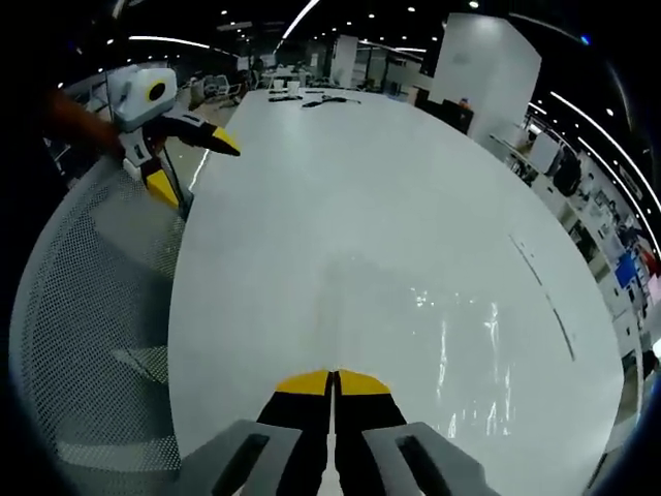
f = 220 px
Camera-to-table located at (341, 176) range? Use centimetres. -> 36.8 centimetres or so.
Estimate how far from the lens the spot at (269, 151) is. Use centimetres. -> Looks like 40.9 centimetres.
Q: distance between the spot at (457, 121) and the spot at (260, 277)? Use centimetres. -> Straight line: 286.7 centimetres.
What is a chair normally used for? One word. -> Sitting
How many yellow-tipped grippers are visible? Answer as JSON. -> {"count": 2}
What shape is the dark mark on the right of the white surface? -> It is a long, thin line.
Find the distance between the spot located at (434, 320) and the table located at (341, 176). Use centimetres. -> About 28.6 centimetres.
